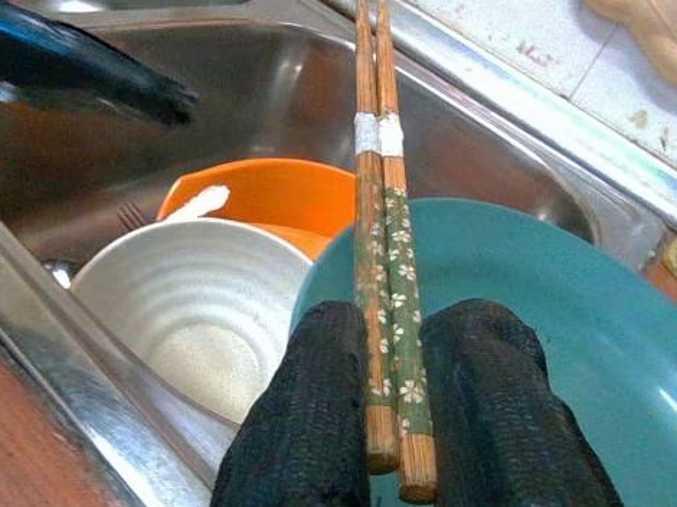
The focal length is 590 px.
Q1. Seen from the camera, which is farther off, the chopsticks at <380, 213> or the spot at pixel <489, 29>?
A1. The spot at pixel <489, 29>

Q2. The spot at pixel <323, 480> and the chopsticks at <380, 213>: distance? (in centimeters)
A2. Approx. 8.5 centimeters

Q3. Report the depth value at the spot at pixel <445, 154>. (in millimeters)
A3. Approx. 499 millimeters

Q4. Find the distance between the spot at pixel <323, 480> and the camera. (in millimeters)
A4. Approx. 60 millimeters

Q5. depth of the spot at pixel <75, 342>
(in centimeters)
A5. Approx. 20.8 centimeters

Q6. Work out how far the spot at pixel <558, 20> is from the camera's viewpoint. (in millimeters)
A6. Approx. 505 millimeters

